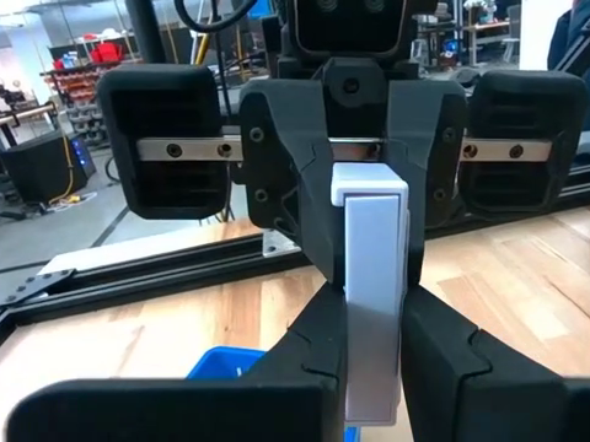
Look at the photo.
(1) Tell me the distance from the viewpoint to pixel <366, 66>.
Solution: about 6.3 inches
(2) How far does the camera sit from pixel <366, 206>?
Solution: about 3.3 inches
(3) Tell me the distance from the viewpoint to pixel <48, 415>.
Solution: about 1.5 inches
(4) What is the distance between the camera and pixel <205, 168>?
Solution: about 6.7 inches
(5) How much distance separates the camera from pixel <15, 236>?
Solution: about 136.0 inches
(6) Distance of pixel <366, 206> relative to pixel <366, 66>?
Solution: about 3.9 inches
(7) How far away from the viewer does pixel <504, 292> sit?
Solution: about 13.4 inches
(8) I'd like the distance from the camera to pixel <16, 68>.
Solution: about 168.8 inches
